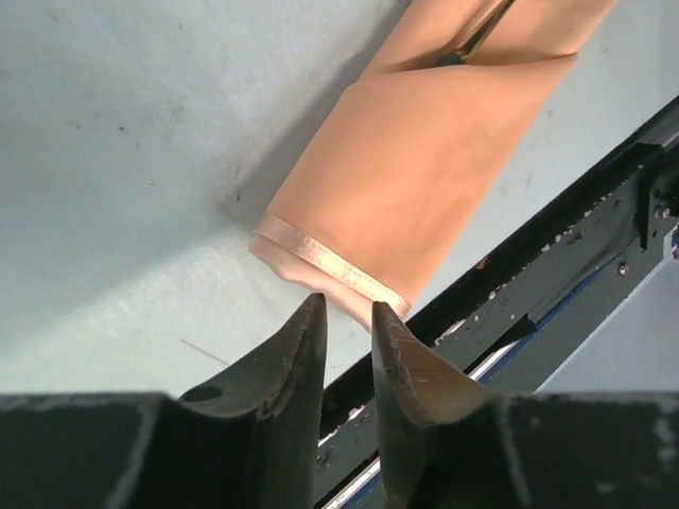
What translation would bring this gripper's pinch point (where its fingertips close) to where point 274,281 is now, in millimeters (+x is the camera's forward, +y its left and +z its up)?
(46, 30, 7)

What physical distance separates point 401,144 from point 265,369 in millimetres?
119

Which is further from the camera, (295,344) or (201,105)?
(201,105)

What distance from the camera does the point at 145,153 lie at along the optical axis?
15.1 cm

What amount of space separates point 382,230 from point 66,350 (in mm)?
123

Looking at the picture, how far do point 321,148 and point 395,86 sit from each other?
0.037 m

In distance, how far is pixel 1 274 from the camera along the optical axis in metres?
0.140

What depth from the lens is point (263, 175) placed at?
0.579 ft

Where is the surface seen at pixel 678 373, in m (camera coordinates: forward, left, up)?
(0.560, -0.429, -0.151)

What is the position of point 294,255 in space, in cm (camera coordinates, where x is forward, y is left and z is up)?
(16.8, 1.6, 0.0)

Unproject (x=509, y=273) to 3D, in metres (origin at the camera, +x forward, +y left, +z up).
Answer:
(0.289, -0.109, -0.012)

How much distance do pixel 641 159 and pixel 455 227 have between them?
0.221 meters

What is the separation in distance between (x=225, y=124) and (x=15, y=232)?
0.074 m

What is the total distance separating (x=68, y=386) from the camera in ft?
0.531

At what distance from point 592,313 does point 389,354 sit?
330 millimetres

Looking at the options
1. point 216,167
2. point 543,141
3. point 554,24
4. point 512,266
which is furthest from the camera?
point 512,266

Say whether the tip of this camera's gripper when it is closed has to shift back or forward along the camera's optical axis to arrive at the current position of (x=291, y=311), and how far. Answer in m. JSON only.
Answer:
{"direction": "forward", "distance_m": 0.055}

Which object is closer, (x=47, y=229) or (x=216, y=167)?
(x=47, y=229)

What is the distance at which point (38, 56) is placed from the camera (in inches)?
5.06

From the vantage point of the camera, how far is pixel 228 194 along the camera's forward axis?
17.1 cm

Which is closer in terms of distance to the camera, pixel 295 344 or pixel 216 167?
pixel 295 344

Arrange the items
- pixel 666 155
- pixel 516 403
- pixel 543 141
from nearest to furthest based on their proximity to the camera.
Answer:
1. pixel 516 403
2. pixel 543 141
3. pixel 666 155

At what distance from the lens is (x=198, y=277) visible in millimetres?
175

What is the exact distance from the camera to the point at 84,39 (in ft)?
0.436

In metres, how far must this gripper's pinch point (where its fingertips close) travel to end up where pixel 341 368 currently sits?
0.094

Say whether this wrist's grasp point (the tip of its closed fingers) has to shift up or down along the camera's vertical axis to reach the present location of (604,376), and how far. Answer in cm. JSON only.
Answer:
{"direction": "down", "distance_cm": 9.9}

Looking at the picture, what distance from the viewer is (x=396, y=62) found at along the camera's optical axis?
178mm
